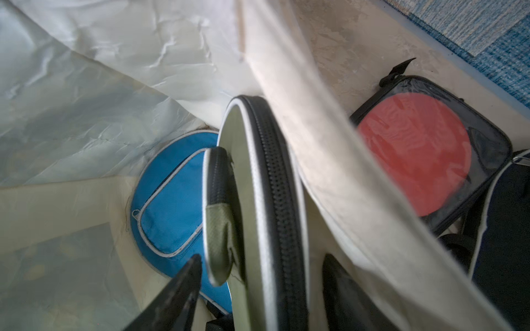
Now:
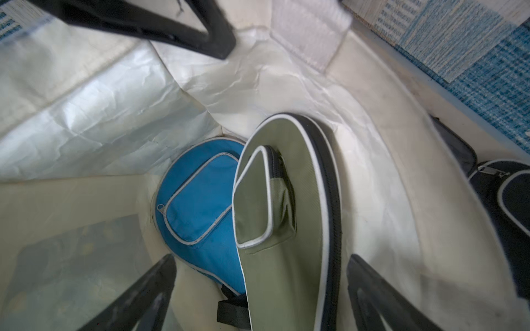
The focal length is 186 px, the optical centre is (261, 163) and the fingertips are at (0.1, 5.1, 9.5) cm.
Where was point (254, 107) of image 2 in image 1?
[221, 91]
